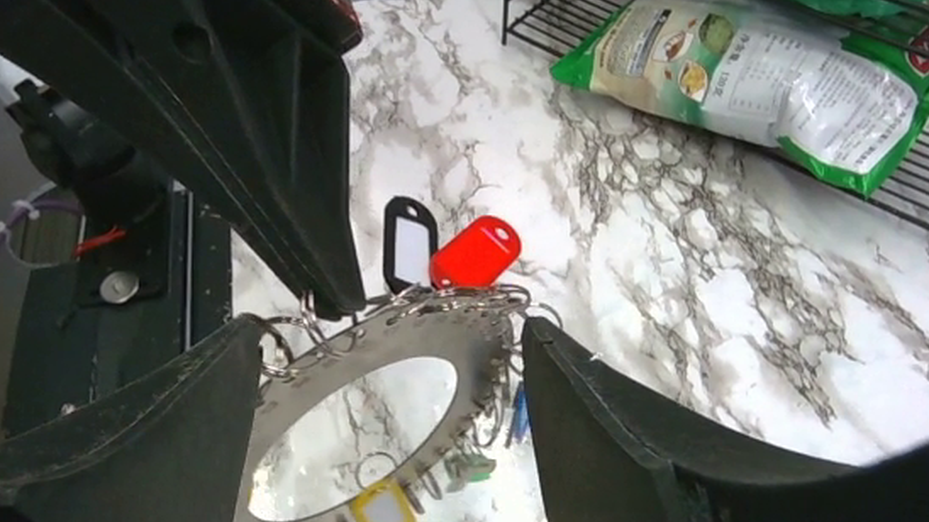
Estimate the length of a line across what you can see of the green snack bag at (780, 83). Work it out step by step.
Actual span ≈ 24.1 cm
Endpoints: (609, 19), (917, 135)
Apparent span = √((917 − 609)² + (135 − 19)²) = 329 px
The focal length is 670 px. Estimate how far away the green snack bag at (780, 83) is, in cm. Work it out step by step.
Depth = focal length × actual span ÷ apparent span = 670 × 24.1 ÷ 329 = 49.1 cm
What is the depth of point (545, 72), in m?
0.642
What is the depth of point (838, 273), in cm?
48.4
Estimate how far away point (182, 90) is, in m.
0.156
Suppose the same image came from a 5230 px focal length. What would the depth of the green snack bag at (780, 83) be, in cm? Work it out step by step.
Depth = focal length × actual span ÷ apparent span = 5230 × 24.1 ÷ 329 = 383.1 cm
